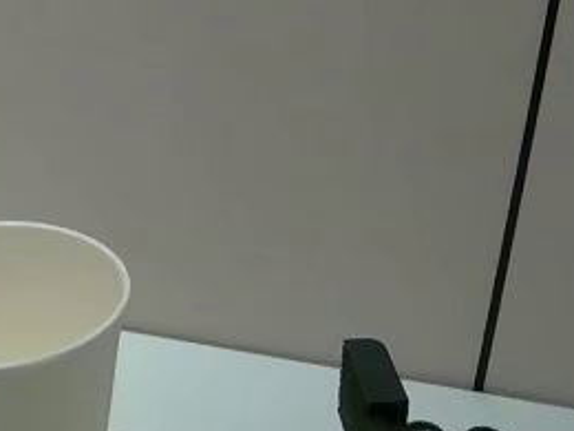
Query: How far does the spot at pixel (226, 62) lie from the point of view of this shot, in centimeters?
Result: 38.8
Query: Estimate depth: the spot at pixel (369, 100). (in centimeters)
Result: 38.8
Query: Straight-line distance, the spot at pixel (526, 151) to the spot at pixel (226, 62), in centimeters?
Result: 13.4
